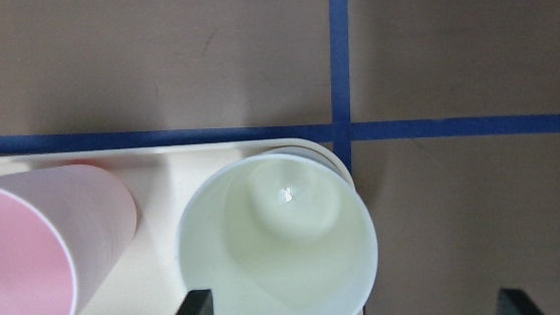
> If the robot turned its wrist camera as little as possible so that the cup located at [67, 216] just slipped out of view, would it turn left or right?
Right
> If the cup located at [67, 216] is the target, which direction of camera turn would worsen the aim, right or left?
Right
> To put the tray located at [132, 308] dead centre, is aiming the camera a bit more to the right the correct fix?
No
